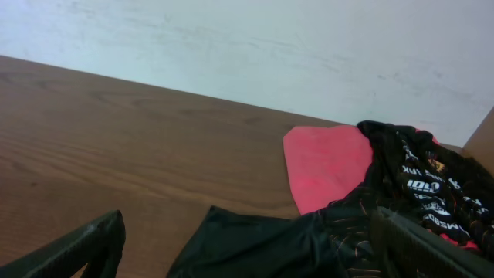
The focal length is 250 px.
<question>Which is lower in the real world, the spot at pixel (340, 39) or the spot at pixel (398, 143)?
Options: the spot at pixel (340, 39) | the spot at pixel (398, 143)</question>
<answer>the spot at pixel (398, 143)</answer>
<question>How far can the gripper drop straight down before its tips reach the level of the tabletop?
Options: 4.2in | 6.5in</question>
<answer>6.5in</answer>
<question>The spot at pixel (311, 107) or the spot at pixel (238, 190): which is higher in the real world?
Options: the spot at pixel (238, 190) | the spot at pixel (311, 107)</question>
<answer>the spot at pixel (311, 107)</answer>
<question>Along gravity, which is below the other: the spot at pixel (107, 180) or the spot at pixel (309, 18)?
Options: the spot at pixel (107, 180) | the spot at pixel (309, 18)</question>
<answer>the spot at pixel (107, 180)</answer>
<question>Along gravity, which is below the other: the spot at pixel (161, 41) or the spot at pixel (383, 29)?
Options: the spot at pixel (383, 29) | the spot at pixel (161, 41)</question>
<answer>the spot at pixel (161, 41)</answer>
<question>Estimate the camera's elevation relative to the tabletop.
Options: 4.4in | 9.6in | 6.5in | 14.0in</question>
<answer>9.6in</answer>
